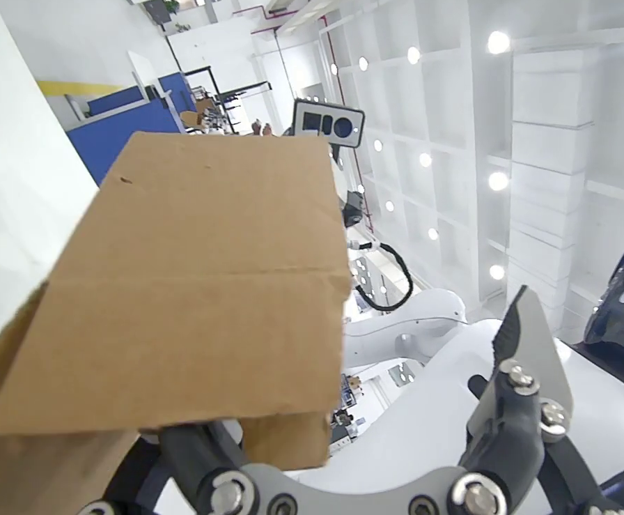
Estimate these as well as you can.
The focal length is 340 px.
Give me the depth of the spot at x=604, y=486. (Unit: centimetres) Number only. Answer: 26.0
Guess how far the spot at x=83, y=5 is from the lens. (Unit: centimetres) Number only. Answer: 349.6
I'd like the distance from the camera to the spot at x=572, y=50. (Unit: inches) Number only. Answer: 148.0
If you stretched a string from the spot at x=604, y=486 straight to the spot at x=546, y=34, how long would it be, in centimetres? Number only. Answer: 585.4
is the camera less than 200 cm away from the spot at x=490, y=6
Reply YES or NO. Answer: NO
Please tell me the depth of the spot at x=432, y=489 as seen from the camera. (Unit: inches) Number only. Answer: 2.3
